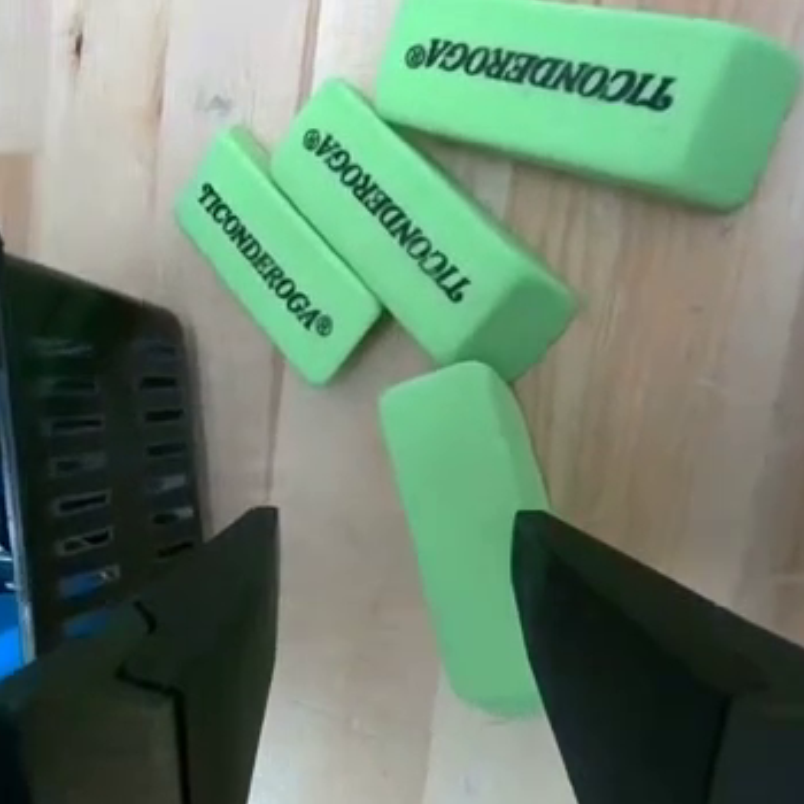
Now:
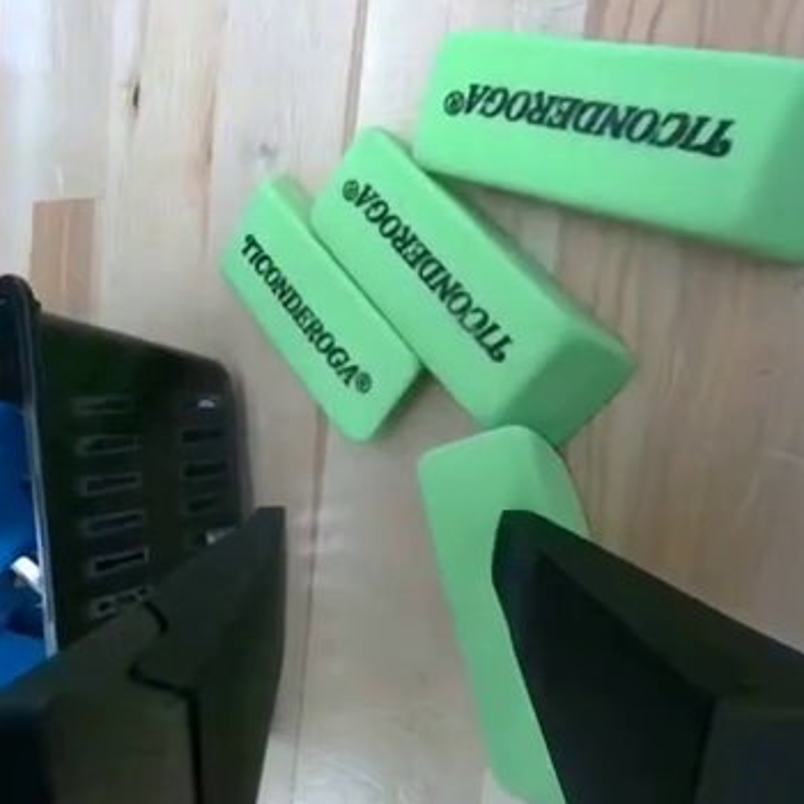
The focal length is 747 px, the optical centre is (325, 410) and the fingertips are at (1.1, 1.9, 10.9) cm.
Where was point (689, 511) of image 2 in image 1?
[626, 437]
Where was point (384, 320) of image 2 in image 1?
[345, 265]
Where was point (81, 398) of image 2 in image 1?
[42, 339]
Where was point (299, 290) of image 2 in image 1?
[259, 238]
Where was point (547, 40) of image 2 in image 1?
out of view
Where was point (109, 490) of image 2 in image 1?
[72, 431]
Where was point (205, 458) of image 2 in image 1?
[164, 404]
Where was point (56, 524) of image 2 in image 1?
[24, 465]
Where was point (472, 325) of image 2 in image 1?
[431, 268]
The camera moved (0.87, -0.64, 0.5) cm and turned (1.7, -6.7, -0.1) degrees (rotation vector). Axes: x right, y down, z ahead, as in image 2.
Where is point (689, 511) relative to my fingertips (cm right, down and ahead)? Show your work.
Same point in image 1: (626, 437)
Lens distortion: small
Corrected for the turn = (626, 437) rotated by (-1.7, 6.7, 0.1) degrees = (734, 462)
Shift in y = 462 - 511 = -49 px
Pixels from centre = 462 - 410 = 52 px
Depth = (focal length * move down - pixels from centre * move ahead) / shift = (747 * (-0.64) - 52 * 0.5) / (-49) = (-478.08 - 26) / (-49) = -504.08 / (-49) = 10.3 cm
Right of the camera = (x - centre x) * depth / focal length = (689 - 325) * 10.3 / 747 = 5.0 cm
Down from the camera = (y - centre y) * depth / focal length = (511 - 410) * 10.3 / 747 = 1.4 cm
From the fingertips = (right, down, depth) - fingertips = (5.0, 1.4, 10.3) - (1.1, 1.9, 10.9) = (3.9, -0.5, -0.6) cm
Between the fingers? maybe
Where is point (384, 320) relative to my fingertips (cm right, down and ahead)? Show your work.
Same point in image 1: (345, 265)
Lens distortion: small
Corrected for the turn = (345, 265) rotated by (-1.7, 6.7, 0.1) degrees = (433, 287)
Shift in x = 433 - 384 = 49 px
Pixels from centre = 433 - 325 = 108 px
Depth = (focal length * move right - pixels from centre * move ahead) / shift = (747 * 0.87 - 108 * 0.5) / 49 = (649.89 - 54) / 49 = 595.89 / 49 = 12.2 cm
Right of the camera = (x - centre x) * depth / focal length = (384 - 325) * 12.2 / 747 = 1.0 cm
Down from the camera = (y - centre y) * depth / focal length = (320 - 410) * 12.2 / 747 = -1.5 cm
From the fingertips = (right, down, depth) - fingertips = (1.0, -1.5, 12.2) - (1.1, 1.9, 10.9) = (-0.1, -3.4, 1.3) cm
Between the fingers? no
